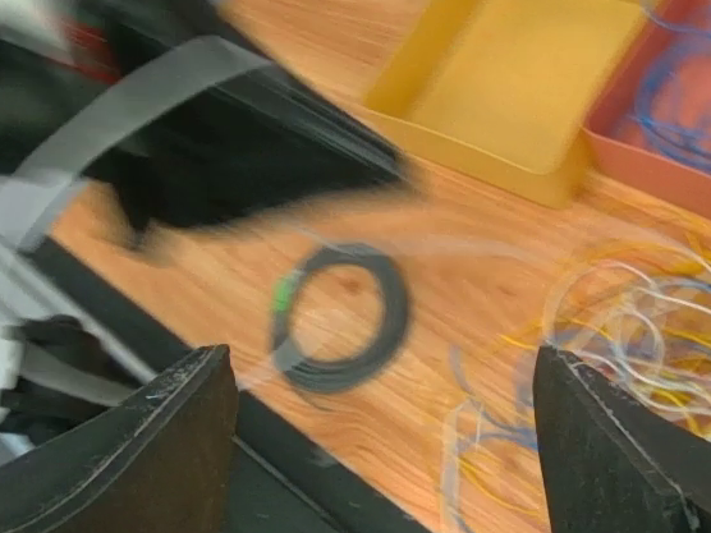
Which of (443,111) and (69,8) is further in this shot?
(443,111)

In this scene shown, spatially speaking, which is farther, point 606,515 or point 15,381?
point 15,381

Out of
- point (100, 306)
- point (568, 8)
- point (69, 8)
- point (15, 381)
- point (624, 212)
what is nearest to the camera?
point (69, 8)

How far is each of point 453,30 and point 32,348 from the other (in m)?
0.43

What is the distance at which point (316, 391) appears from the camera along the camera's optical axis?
25.04 inches

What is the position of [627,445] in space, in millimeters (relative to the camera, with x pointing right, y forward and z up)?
(31, 93, -20)

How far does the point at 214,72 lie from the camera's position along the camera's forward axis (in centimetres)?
26.4

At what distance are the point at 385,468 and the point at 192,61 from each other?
399mm

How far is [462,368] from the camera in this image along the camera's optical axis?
59.7 cm

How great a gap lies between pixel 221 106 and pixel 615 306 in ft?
1.25

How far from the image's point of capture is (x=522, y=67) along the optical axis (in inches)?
26.92

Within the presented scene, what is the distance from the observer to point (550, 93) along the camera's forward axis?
66.1 cm

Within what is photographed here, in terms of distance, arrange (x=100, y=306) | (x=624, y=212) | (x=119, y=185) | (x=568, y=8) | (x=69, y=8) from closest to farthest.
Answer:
(x=69, y=8)
(x=119, y=185)
(x=624, y=212)
(x=568, y=8)
(x=100, y=306)

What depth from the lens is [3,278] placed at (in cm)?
84.3

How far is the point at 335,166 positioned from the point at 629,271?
342 mm

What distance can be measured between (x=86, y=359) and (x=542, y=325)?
0.33 m

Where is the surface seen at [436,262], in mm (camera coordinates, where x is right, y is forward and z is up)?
(64, 643, 3)

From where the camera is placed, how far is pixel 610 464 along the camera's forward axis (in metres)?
0.09

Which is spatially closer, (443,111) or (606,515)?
(606,515)

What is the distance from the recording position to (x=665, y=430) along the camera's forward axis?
99mm

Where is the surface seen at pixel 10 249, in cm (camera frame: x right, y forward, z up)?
(-35.4, 86.0, 1.7)

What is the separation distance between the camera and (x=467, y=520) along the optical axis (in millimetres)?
550

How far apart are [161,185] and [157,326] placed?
46.3 centimetres
